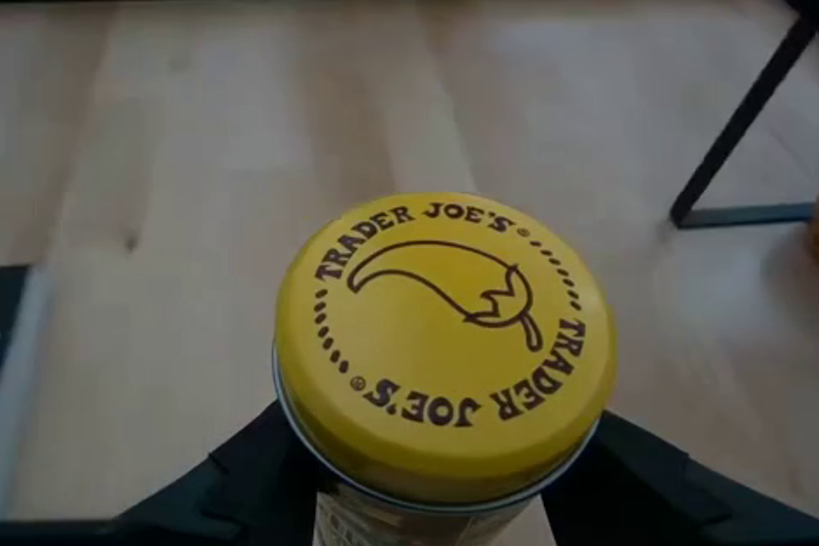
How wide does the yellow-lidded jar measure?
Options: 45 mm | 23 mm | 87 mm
45 mm
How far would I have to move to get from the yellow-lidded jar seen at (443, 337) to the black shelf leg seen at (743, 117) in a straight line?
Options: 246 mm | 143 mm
246 mm
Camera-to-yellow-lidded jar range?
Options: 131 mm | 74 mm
74 mm
